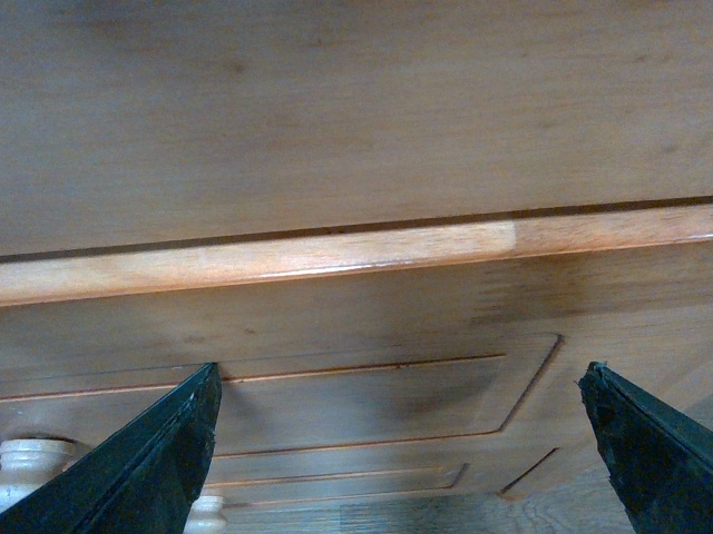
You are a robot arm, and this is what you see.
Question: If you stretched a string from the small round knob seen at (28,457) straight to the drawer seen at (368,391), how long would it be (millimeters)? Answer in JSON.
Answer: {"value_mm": 97}

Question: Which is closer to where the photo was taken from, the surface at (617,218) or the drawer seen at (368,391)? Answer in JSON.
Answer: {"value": "surface at (617,218)"}

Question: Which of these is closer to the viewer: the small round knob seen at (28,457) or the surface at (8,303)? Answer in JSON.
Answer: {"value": "surface at (8,303)"}

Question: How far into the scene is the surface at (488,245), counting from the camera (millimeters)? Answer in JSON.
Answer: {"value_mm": 72}

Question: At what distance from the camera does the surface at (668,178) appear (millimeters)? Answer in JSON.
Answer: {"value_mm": 68}

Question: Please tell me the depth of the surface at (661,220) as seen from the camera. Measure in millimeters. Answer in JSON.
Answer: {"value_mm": 73}

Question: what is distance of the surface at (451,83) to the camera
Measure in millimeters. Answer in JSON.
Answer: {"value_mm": 53}

